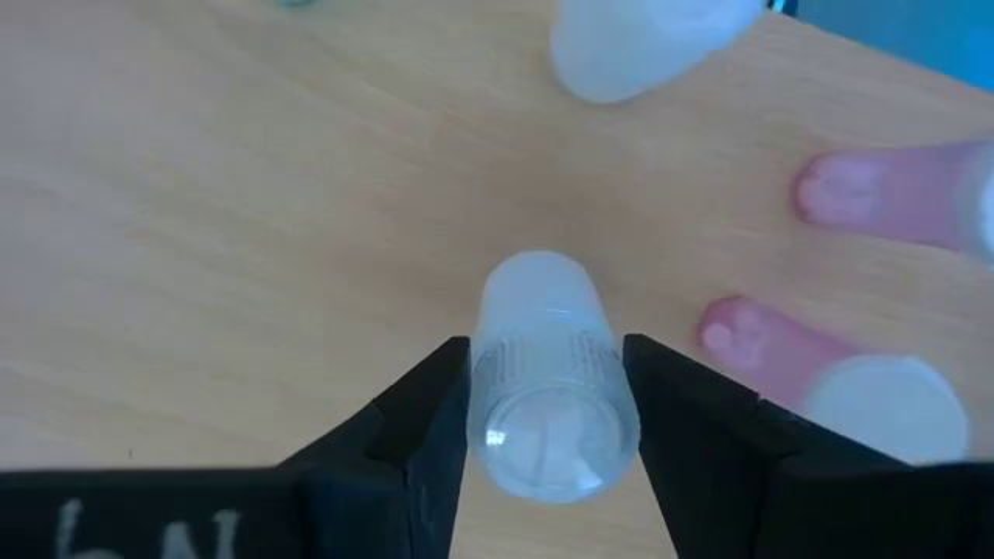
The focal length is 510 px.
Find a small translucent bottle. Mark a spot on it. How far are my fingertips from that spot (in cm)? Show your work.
Where the fingertips would meet: pixel (543, 363), depth ≈ 10.9 cm
Small translucent bottle: pixel (553, 413), depth ≈ 8.7 cm
Forward = object depth − fingertip depth = 8.7 − 10.9 = -2.2 cm
Right of the fingertips ≈ 0.0 cm
Down from the fingertips ≈ 0.5 cm
Straight-line distance = √(forward² + right² + down²) = √((-2.2)² + 0.0² + 0.5²) = 2.3 cm
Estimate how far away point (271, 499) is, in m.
0.034
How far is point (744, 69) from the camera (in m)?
0.141
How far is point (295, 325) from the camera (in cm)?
15.5
